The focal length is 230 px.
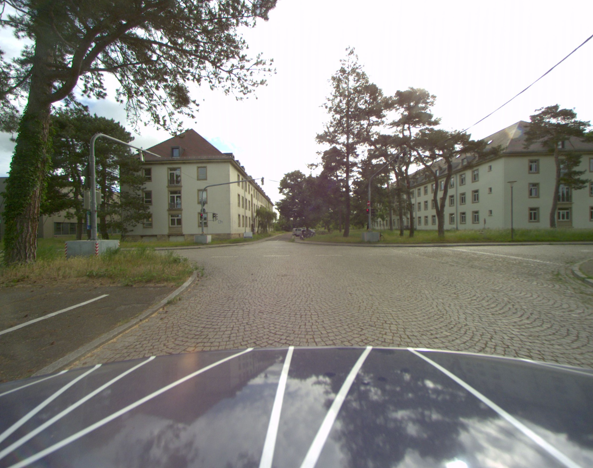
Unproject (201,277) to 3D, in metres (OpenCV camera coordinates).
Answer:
(-3.36, 1.52, 8.01)

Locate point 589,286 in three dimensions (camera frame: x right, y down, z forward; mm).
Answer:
(8050, 1457, 6558)

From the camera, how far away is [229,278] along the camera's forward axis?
26.2 feet

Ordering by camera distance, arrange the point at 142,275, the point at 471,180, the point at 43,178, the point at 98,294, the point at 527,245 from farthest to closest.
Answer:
the point at 471,180 > the point at 527,245 > the point at 43,178 > the point at 142,275 > the point at 98,294

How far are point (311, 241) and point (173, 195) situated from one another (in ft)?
72.6

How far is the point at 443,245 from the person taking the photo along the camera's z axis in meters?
20.2

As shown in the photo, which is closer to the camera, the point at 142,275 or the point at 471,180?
the point at 142,275

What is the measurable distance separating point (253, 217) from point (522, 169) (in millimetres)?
46404

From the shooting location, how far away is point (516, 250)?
15.5 metres

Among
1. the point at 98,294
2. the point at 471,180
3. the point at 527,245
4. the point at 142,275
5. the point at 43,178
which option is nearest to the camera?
the point at 98,294

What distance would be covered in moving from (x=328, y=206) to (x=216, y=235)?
1791cm

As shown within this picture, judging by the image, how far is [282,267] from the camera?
10.1 metres

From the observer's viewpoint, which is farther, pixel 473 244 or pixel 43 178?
pixel 473 244

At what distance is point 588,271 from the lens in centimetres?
852

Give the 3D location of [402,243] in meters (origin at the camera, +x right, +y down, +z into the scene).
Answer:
(9.75, 0.84, 21.70)

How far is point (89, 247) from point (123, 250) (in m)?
1.31

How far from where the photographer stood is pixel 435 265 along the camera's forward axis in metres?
10.3

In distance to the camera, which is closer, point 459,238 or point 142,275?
point 142,275

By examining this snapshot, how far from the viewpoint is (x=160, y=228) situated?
34.2m

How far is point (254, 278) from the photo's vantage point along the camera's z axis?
7806 mm

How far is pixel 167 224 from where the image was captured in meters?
34.2

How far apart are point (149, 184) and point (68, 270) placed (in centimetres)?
3103

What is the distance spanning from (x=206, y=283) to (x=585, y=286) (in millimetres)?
11106
